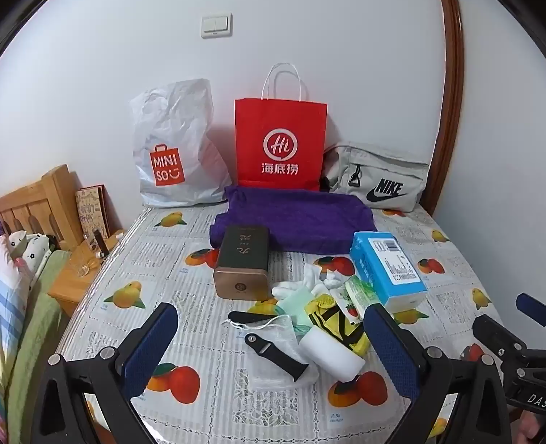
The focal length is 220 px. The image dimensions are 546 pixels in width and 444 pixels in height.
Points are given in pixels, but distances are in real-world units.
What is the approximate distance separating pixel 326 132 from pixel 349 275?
17.88 inches

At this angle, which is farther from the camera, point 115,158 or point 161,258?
point 115,158

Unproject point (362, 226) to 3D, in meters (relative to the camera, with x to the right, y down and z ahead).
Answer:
(0.213, 0.009, 0.499)

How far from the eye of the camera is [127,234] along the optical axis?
457 mm

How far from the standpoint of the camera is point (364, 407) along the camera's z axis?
18.7 centimetres

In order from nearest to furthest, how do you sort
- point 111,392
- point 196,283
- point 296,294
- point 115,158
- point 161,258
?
1. point 111,392
2. point 296,294
3. point 196,283
4. point 161,258
5. point 115,158

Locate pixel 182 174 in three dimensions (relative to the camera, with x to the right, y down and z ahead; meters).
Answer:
(-0.212, -0.115, 0.485)

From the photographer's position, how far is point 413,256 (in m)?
0.44

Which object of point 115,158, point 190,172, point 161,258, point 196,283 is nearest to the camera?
point 196,283

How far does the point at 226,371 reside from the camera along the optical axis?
9.13 inches

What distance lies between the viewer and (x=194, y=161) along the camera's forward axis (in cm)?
47.3

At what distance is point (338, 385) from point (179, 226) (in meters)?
0.46

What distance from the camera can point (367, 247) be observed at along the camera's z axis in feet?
1.21

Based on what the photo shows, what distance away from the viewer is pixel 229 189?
1.848 ft

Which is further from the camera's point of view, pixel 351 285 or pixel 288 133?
pixel 288 133

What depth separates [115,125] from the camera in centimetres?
56.7

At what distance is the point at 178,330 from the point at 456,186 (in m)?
0.91

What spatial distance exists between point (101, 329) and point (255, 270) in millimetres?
276

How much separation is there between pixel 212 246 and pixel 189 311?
147mm

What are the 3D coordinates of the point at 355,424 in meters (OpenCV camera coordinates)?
(0.101, 0.238, 0.167)

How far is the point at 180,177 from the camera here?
49.0 centimetres

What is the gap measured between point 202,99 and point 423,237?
2.138 feet
